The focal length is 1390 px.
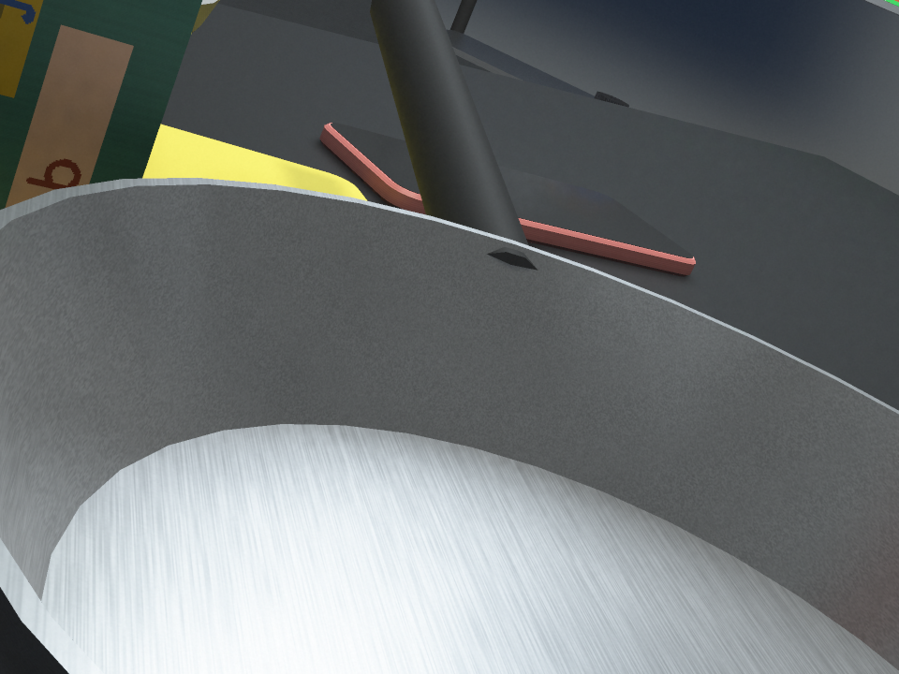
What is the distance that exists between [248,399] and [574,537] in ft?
0.24

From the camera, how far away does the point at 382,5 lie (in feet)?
1.45

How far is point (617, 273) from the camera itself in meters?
0.53

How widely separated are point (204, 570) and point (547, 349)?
11.9 centimetres

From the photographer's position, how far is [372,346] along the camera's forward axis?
0.975ft

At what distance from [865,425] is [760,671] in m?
0.07

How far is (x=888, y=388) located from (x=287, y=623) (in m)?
0.38

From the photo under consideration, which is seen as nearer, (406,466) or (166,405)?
(166,405)

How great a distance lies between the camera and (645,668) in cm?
24.8

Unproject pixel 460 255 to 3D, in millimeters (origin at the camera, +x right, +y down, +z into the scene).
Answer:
(2, -18, 310)

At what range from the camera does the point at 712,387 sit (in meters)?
0.32

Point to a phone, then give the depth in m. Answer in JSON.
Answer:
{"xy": [532, 198], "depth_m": 0.555}

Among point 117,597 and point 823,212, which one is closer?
point 117,597

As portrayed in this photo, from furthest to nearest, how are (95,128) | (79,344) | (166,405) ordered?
1. (95,128)
2. (166,405)
3. (79,344)

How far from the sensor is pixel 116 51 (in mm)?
269

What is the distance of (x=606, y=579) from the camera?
275 mm

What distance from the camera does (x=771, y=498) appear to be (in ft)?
1.03

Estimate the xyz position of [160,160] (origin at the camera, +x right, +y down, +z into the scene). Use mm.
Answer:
(-89, -54, 428)
